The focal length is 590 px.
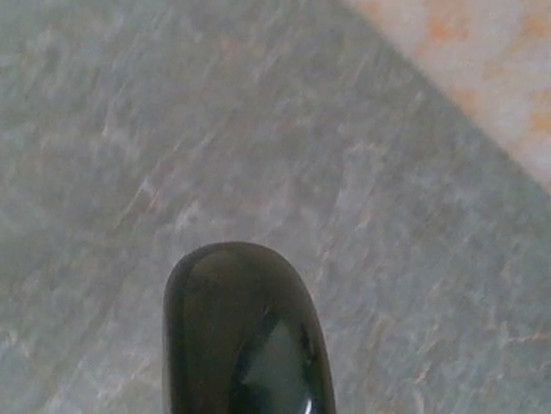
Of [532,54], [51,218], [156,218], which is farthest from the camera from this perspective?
[532,54]

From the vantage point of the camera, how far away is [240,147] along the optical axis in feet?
1.359

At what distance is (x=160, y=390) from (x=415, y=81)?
42.2 cm

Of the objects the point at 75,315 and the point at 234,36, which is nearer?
the point at 75,315

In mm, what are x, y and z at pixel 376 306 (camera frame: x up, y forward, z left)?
(-65, 382, -65)

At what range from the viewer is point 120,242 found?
0.320m

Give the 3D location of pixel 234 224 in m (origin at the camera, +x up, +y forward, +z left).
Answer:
(-0.011, 0.367, 0.026)

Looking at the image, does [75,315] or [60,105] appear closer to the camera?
[75,315]

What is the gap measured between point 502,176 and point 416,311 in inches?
8.66

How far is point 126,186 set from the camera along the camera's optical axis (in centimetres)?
34.6

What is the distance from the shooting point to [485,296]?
0.440m

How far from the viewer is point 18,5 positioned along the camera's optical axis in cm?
39.7

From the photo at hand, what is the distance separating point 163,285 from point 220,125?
14.6 cm

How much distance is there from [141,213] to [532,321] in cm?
30.4

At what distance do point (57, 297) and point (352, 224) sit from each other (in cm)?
21.4

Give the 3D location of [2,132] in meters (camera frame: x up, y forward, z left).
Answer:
(0.042, 0.328, 0.155)

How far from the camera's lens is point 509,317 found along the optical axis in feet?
1.440

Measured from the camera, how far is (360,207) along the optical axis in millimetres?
435

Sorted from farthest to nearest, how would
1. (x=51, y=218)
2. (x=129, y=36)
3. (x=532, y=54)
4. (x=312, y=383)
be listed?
(x=532, y=54) > (x=129, y=36) > (x=51, y=218) > (x=312, y=383)

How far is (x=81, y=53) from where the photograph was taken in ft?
1.304

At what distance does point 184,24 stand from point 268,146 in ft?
0.417

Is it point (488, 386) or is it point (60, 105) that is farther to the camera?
point (488, 386)

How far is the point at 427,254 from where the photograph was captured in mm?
439
